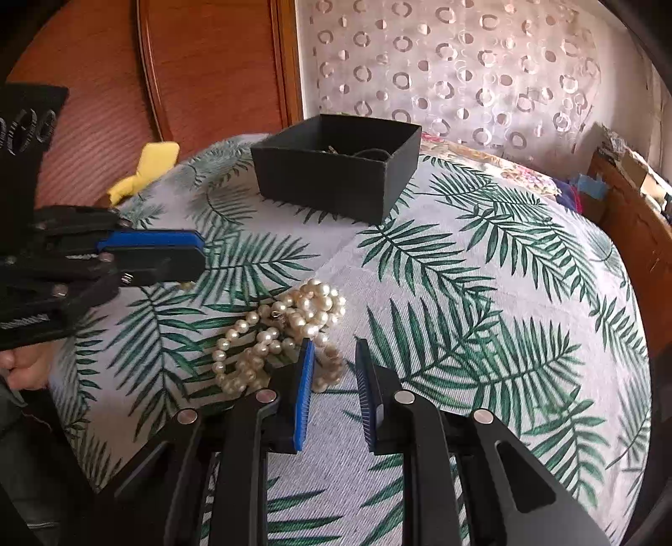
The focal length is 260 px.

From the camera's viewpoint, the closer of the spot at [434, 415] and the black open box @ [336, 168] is the spot at [434, 415].
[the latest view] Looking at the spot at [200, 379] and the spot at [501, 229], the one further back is the spot at [501, 229].
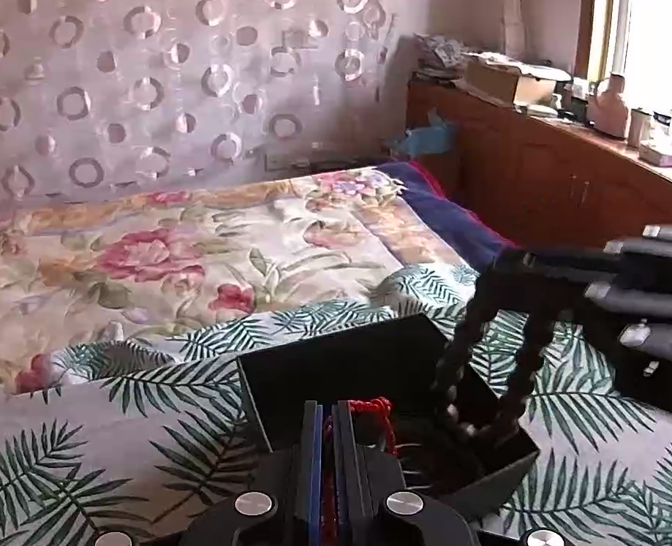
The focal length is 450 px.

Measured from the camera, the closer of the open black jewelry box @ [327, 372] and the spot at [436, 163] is the open black jewelry box @ [327, 372].
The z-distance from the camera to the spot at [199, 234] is 1.111 meters.
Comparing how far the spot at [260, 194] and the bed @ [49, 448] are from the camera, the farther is the spot at [260, 194].
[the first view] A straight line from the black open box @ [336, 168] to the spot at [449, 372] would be 0.157 meters long.
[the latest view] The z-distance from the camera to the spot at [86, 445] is 0.251 meters.
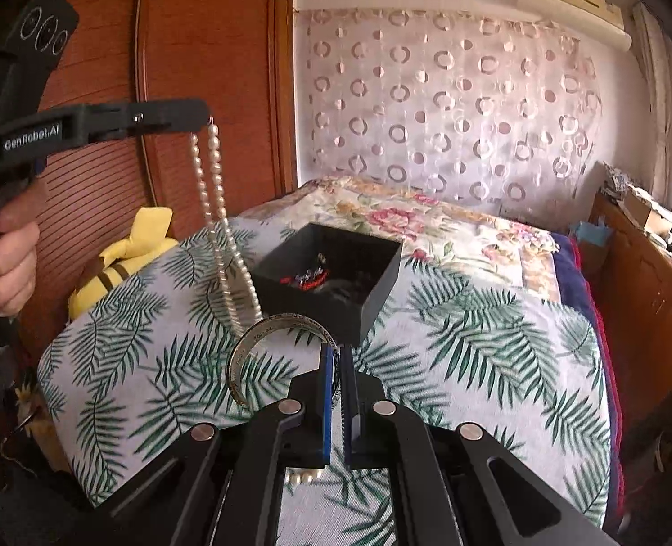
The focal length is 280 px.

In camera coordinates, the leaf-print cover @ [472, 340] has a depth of 0.264 meters.
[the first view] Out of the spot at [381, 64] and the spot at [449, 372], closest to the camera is the spot at [449, 372].
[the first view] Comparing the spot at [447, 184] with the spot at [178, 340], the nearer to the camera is the spot at [178, 340].
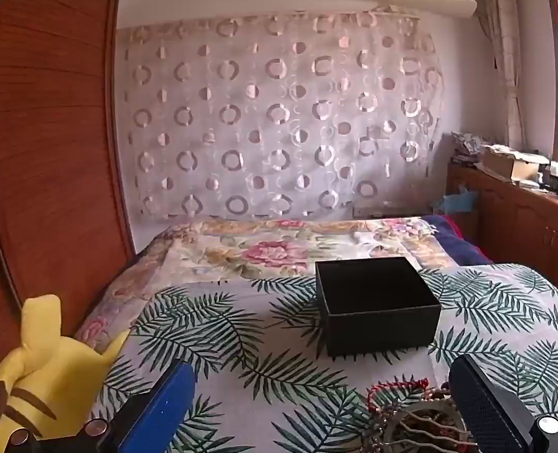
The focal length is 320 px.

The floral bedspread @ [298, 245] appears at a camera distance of 1.352 meters.
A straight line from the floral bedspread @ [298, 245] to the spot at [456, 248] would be 0.693 meters long.
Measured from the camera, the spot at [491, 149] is 1.621 meters away.
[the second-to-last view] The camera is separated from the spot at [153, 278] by 0.368 meters.
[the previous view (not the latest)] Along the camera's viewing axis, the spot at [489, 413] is 0.194 meters out.
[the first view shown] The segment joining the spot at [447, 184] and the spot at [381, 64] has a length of 1.967 meters.
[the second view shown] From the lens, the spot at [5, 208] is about 1.630 meters away.
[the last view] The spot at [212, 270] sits 1.142 meters from the camera.
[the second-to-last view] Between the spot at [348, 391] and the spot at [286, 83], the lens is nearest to the spot at [348, 391].
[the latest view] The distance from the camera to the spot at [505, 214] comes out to 1.516 meters.
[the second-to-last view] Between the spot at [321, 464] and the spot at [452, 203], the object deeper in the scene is the spot at [452, 203].
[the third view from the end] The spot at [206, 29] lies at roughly 1.665 meters from the camera.
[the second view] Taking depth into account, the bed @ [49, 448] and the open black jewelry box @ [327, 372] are 0.201 meters apart.
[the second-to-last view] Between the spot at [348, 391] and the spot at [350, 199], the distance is 1.311 meters.
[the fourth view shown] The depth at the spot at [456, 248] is 1.208 meters.
